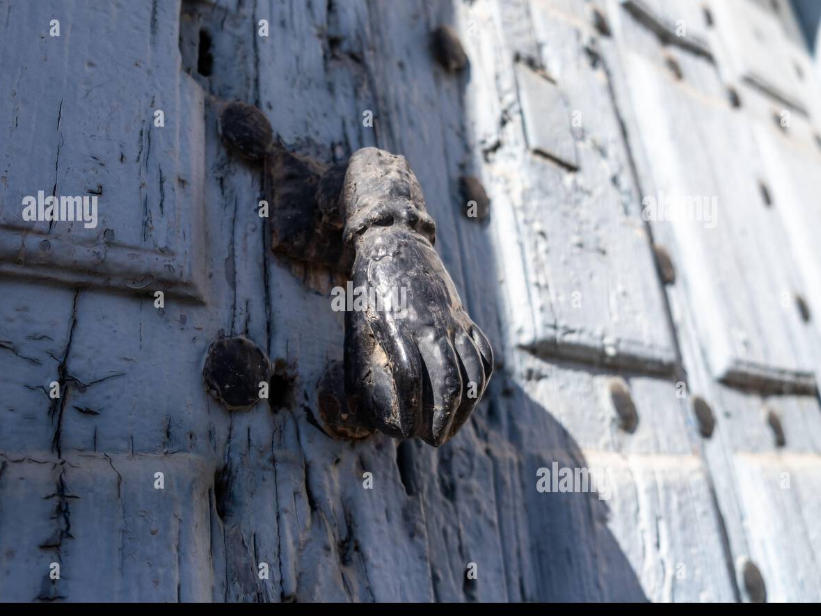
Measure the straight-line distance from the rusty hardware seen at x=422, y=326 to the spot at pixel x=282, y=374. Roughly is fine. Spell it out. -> Nine centimetres
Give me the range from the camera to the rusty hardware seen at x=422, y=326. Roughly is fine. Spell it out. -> Forty centimetres
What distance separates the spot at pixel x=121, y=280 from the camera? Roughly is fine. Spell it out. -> Forty-two centimetres
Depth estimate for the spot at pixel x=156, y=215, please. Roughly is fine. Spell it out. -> Forty-three centimetres
